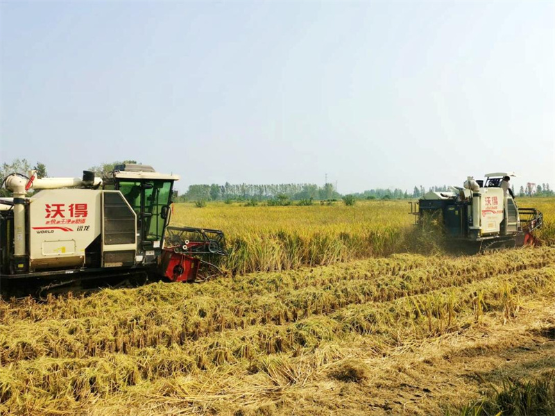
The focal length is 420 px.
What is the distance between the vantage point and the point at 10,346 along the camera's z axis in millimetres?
4719

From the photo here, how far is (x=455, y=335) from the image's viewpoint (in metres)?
5.37

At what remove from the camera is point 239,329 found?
17.7 feet

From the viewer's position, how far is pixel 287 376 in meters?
4.25

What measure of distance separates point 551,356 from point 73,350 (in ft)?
17.6

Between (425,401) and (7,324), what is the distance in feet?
17.4

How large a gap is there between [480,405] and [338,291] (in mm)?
3740

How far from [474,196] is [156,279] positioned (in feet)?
28.8

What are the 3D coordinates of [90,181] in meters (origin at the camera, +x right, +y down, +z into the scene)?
(-3.24, -0.46, 7.34)

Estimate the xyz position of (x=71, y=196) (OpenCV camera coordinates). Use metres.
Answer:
(-3.28, -0.18, 6.76)

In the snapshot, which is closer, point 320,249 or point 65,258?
point 65,258

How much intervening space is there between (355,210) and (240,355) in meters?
19.7

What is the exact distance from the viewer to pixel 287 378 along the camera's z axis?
4227mm

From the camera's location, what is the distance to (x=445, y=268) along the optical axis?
9.20 meters

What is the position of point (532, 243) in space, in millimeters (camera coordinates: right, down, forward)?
(8115, 1126, 13492)

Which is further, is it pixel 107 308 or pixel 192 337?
pixel 107 308

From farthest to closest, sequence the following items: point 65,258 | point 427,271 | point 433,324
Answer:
point 427,271
point 65,258
point 433,324

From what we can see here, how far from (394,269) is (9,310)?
7.32 m

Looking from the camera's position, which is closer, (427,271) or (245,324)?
(245,324)

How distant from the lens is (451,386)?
4.05m

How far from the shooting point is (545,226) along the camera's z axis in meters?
14.8

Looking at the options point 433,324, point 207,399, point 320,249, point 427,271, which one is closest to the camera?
point 207,399

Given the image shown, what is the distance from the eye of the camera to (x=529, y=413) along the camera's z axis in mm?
3322
